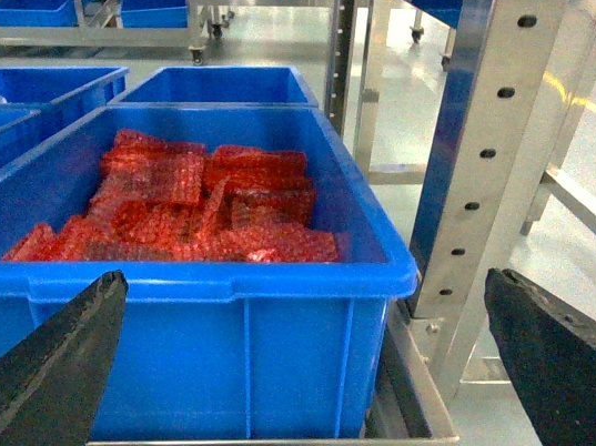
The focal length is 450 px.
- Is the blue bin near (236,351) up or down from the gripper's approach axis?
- Down.
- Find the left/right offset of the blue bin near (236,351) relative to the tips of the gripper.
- Left: 28 mm.
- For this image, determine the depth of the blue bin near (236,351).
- 297 mm.
